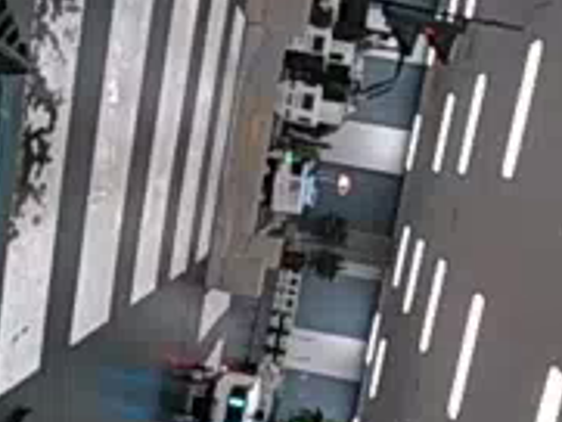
How far from the camera would you say the point at 209,162 is? Measure in meters. No need to be exact.
About 5.8 m from the camera.

In this image, is the point at 225,296 over 19 m away from the camera?
no

Next, the distance between the point at 209,162 and the point at 225,296. Measure in meters. No need to be exact.
That's roughly 2.8 m.

Could you estimate how far the point at 166,144 is from the camera? Measure in meters. No need to be exact.
The depth is 4.3 m.

Tell me if the point at 510,231 is beyond 10 m from the camera.
no

